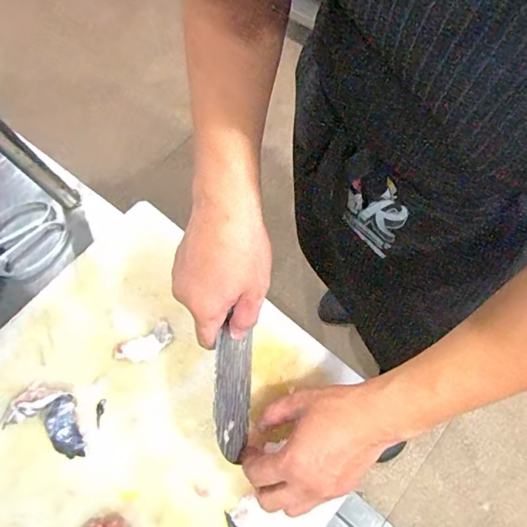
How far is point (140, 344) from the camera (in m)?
0.461
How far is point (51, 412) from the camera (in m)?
0.437
